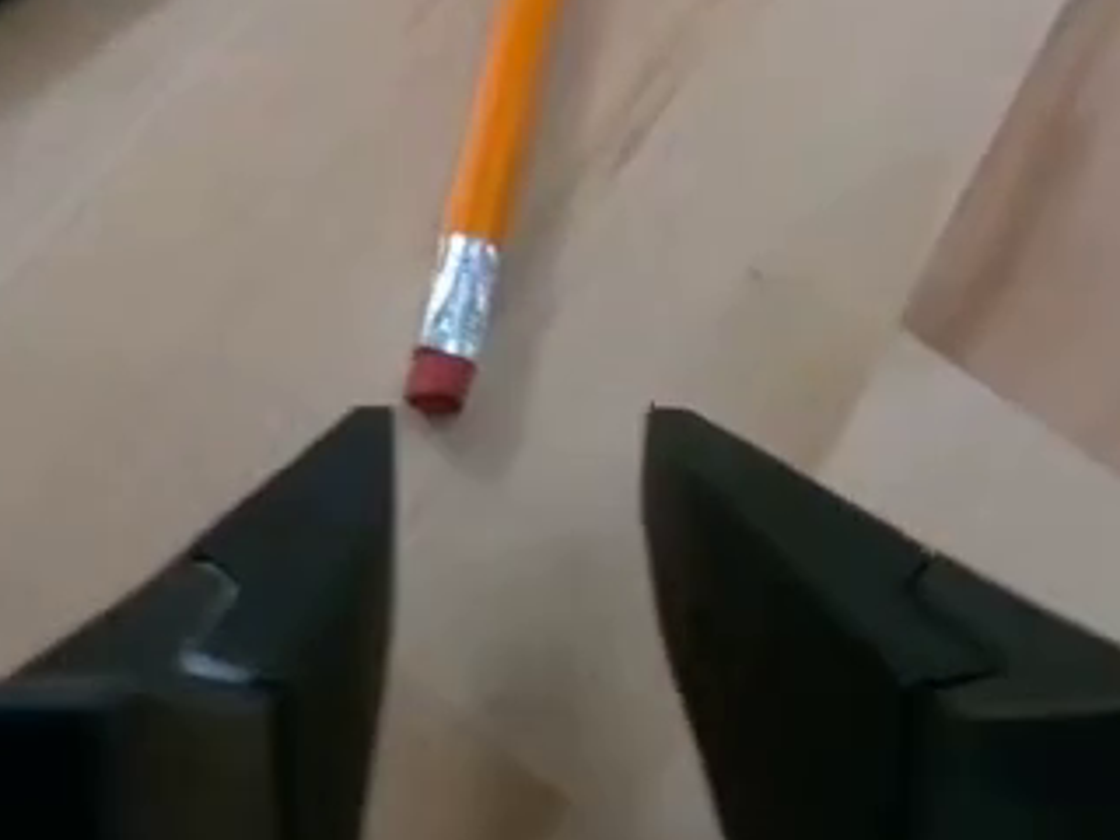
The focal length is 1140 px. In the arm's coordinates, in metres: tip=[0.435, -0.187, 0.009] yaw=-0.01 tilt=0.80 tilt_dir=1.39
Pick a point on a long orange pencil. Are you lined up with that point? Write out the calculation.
Long orange pencil: at (456, 316)
Spot straight below the gripper: (494, 517)
Error right in the image: about -0.005 m
Error up in the image: about 0.022 m
Image right, in the arm's axes = (cos(yaw), sin(yaw)) = (cos(-0.01), sin(-0.01)) = (1.000, -0.010)
Image up, in the arm's axes = (-sin(yaw), cos(yaw)) = (0.010, 1.000)
Move = error right * image right + error up * image up = -0.005 * (1.000, -0.010) + 0.022 * (0.010, 1.000) = (-0.005, 0.022) m
Goal = tip + move = (0.435, -0.187) + (-0.005, 0.022) = (0.430, -0.165) m
Distance to move = sqrt((-0.005)^2 + 0.022^2) = 0.023 m
Lined up (within 0.02 m)? 0.023 >= 0.02, so no
